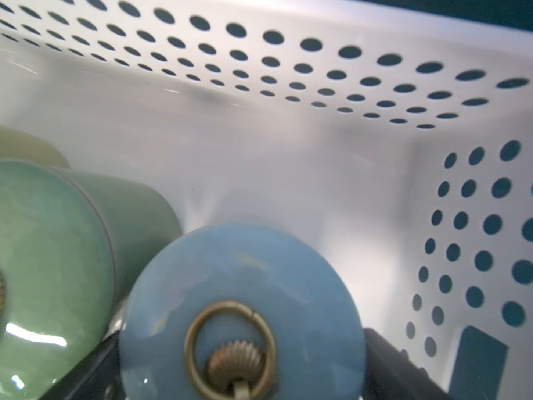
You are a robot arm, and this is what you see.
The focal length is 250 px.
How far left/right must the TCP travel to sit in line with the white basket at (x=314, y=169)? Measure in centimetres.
4.9 centimetres right.
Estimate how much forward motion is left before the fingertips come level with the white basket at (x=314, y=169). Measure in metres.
~0.093 metres.
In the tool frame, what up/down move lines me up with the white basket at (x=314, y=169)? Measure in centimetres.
3.9 centimetres up.
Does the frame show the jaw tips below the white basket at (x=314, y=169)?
Yes.
